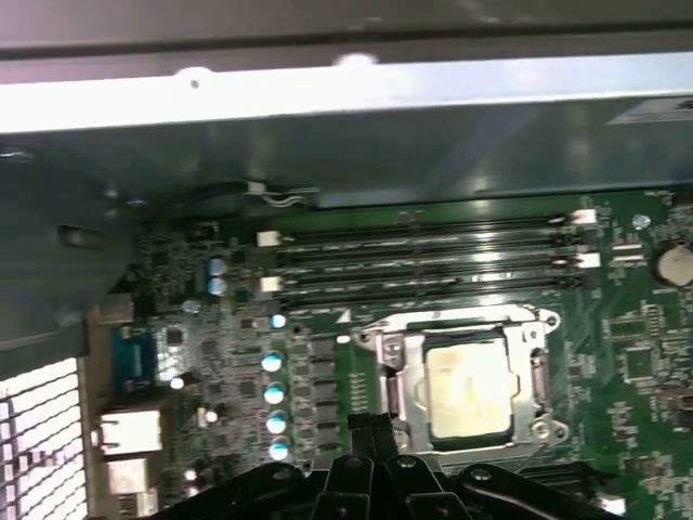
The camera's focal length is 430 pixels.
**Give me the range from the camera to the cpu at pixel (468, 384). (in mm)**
about 203 millimetres

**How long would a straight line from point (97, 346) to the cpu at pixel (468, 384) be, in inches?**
about 7 inches

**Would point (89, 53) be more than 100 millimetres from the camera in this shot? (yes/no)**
no

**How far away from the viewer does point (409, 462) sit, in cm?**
about 11 centimetres

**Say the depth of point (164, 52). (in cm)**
about 6 centimetres

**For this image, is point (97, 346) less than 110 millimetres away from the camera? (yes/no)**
no

